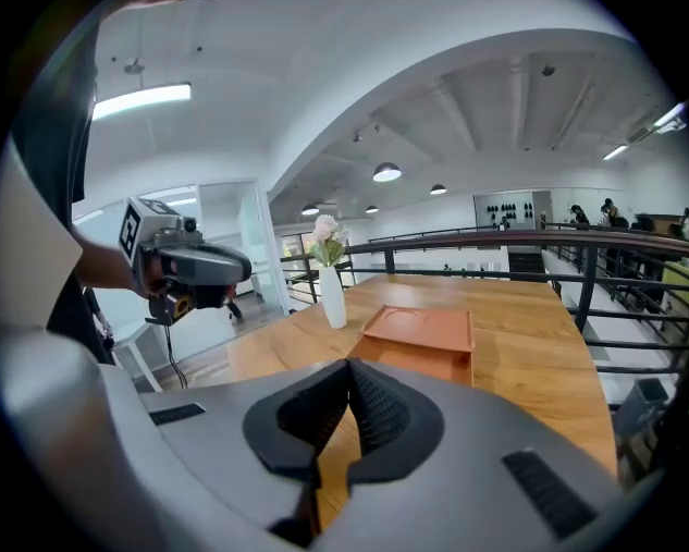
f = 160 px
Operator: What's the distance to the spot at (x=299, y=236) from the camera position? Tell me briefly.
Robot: Approximately 5.52 m.
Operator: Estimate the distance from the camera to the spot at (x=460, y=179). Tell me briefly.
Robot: About 4.18 m.
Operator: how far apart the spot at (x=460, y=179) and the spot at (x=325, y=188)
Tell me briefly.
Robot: roughly 4.51 m
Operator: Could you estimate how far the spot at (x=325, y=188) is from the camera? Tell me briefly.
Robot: Looks like 5.28 m.
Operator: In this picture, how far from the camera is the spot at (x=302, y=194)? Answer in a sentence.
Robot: I'd estimate 5.14 m.
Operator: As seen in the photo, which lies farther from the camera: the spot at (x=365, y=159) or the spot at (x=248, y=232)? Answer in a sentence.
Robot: It's the spot at (x=365, y=159).
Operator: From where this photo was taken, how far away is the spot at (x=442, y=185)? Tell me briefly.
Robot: Close to 4.46 m.
